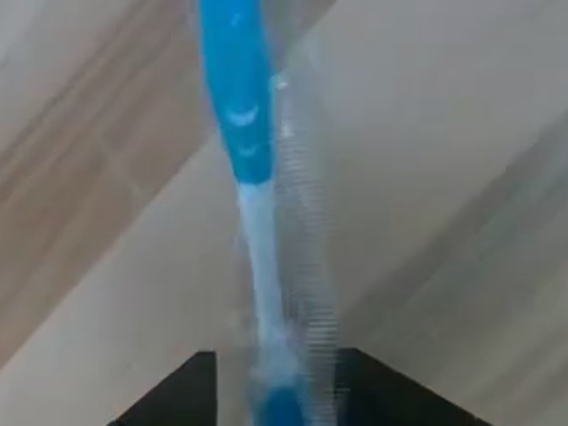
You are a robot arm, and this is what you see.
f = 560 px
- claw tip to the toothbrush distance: 6 centimeters
